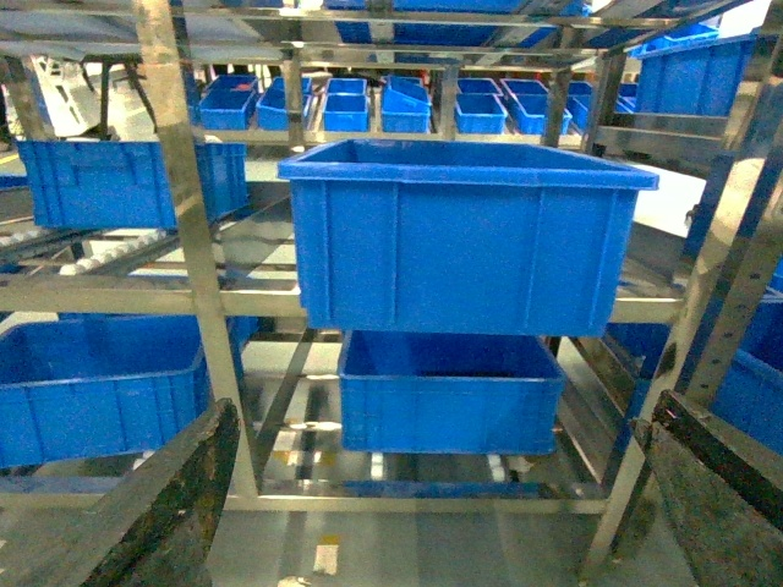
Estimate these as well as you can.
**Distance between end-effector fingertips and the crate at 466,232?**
I estimate 0.390 metres.

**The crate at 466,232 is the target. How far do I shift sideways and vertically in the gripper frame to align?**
You'd move 0.055 metres right and 0.111 metres down.

